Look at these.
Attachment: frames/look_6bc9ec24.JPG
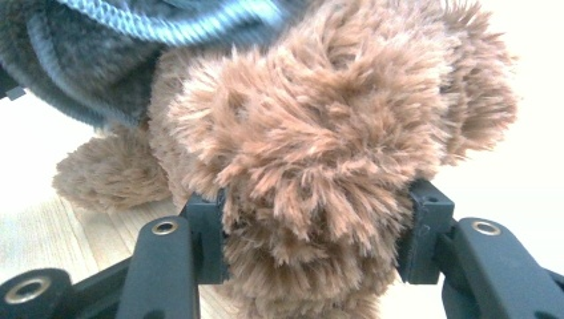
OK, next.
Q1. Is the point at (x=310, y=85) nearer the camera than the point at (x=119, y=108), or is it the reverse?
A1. the point at (x=310, y=85)

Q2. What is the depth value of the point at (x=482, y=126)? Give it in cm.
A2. 8.5 cm

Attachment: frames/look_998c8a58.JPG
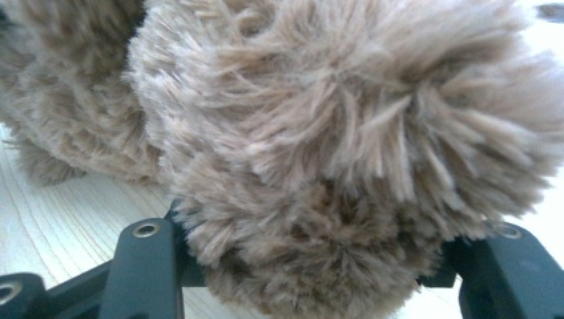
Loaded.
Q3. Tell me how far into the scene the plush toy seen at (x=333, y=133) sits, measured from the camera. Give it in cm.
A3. 6.4 cm

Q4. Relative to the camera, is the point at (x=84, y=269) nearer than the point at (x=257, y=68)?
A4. nope

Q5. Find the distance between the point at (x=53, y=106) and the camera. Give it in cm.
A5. 12.7 cm

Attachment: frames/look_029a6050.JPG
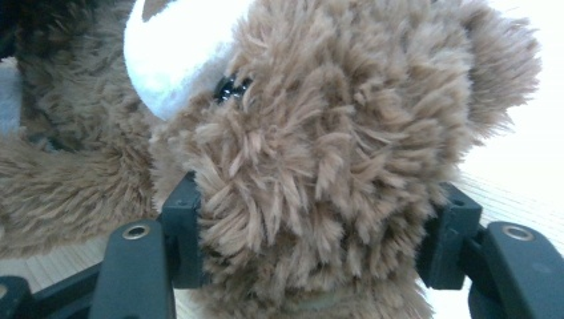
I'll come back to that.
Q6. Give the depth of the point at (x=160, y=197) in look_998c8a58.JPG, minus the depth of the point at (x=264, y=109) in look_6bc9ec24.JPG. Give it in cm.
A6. 9.3 cm

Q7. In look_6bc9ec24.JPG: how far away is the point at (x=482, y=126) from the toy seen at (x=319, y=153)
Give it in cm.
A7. 5.1 cm

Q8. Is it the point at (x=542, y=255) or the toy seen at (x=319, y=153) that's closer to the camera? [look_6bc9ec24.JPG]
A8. the toy seen at (x=319, y=153)

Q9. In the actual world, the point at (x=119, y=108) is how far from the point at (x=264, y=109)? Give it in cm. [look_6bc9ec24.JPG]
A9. 9.9 cm

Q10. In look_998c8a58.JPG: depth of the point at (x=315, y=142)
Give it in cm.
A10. 6.5 cm

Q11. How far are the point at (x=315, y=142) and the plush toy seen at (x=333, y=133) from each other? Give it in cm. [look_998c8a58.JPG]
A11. 0.4 cm

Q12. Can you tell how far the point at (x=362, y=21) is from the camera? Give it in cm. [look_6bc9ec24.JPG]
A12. 7.5 cm

